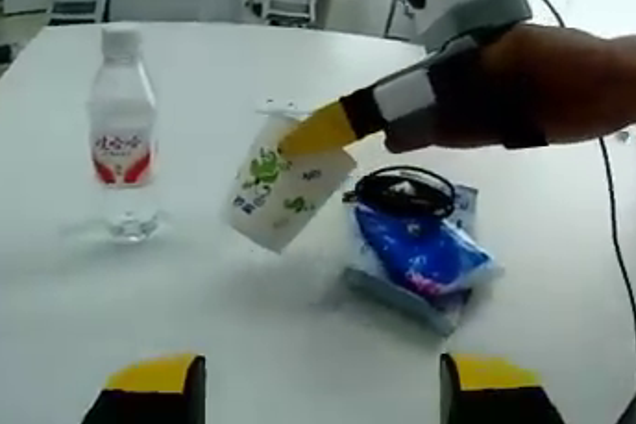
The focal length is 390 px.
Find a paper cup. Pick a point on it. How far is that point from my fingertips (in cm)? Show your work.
Where the fingertips would meet: at (317, 338), depth ≈ 12.4 cm
Paper cup: at (278, 195), depth ≈ 24.6 cm
Forward = object depth - fingertip depth = 24.6 - 12.4 = 12.2 cm
Right of the fingertips ≈ -2.7 cm
Down from the fingertips ≈ -4.6 cm
Distance = sqrt(forward^2 + right^2 + down^2) = sqrt(12.2^2 + (-2.7)^2 + (-4.6)^2) = 13.3 cm
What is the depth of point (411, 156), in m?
0.541
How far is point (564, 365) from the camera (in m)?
0.274
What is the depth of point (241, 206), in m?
0.250
